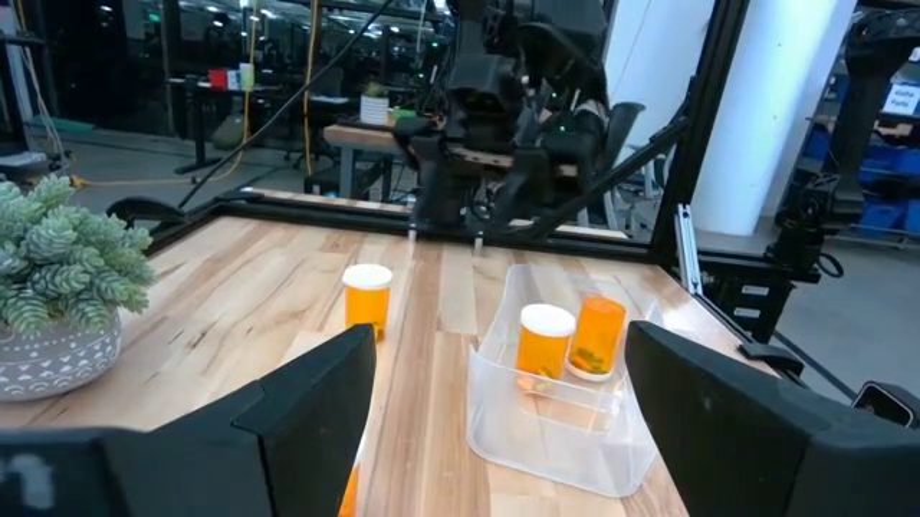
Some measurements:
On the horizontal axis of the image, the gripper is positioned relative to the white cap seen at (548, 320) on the left.
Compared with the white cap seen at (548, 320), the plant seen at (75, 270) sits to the left in the photo.
